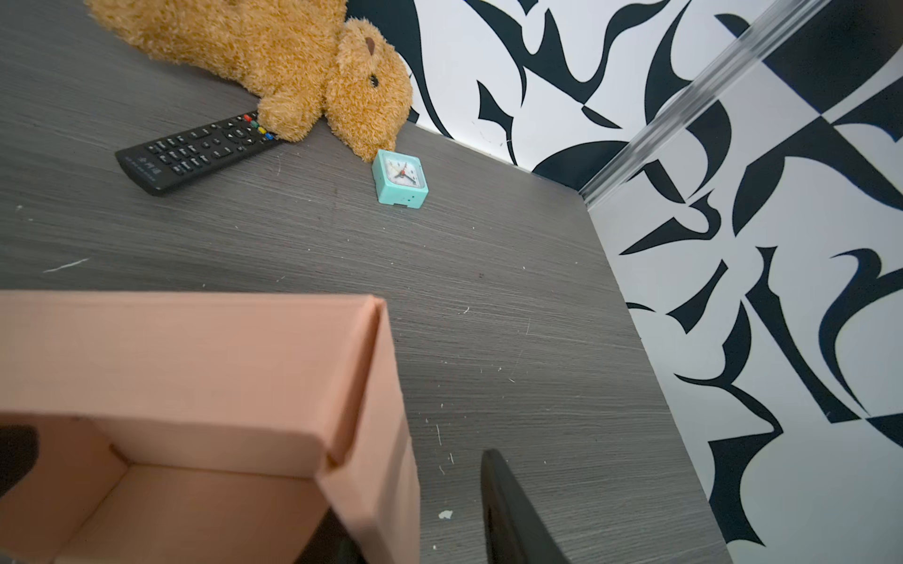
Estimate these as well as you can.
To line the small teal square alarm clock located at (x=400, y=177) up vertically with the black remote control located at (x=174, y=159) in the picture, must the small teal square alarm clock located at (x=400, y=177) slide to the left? yes
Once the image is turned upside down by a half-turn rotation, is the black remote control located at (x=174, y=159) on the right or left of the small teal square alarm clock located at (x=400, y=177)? right
